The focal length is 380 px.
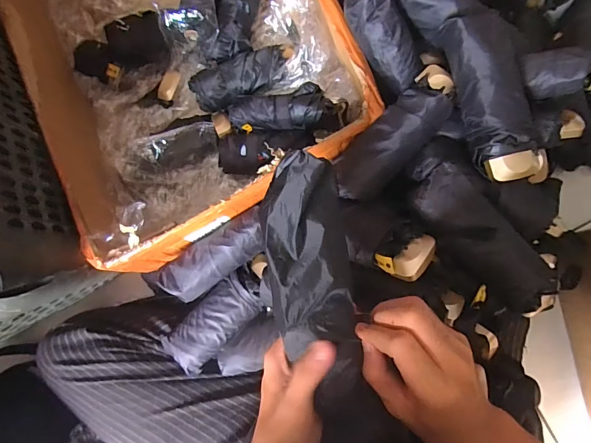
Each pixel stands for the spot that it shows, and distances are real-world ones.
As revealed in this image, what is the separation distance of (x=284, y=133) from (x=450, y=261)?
0.296 metres

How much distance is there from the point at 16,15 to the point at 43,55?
0.052 m

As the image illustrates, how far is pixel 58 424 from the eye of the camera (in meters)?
0.498

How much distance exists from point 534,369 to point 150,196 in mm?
635

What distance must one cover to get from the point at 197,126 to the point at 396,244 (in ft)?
1.147

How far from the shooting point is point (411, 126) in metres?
0.383

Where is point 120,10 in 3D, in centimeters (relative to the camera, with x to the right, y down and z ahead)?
(-27.5, -33.2, 59.3)

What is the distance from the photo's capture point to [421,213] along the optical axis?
1.210 feet

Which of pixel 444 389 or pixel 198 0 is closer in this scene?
pixel 444 389

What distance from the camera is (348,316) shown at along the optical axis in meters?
0.273

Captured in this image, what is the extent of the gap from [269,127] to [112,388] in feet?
1.345

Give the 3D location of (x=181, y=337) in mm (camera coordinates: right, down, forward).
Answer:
(-143, 145, 473)

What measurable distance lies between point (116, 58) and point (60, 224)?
299 mm

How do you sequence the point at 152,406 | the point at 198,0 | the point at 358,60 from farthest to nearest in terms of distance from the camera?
the point at 198,0 → the point at 152,406 → the point at 358,60

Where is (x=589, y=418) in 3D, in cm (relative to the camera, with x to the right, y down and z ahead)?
(39.5, 26.4, 50.7)

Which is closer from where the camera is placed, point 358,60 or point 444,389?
point 444,389

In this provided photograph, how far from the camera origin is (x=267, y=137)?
22.14 inches

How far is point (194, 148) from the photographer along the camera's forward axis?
1.872ft

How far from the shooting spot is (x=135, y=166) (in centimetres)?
56.2

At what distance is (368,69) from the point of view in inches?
16.67

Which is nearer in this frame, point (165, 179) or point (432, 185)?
point (432, 185)

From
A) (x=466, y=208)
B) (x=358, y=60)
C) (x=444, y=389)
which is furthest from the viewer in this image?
(x=358, y=60)

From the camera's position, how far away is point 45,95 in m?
0.495
